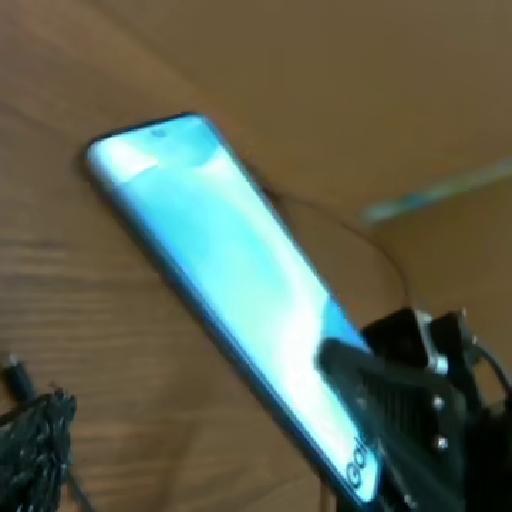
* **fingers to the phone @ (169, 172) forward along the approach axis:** 3.5 in
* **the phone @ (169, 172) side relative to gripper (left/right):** left
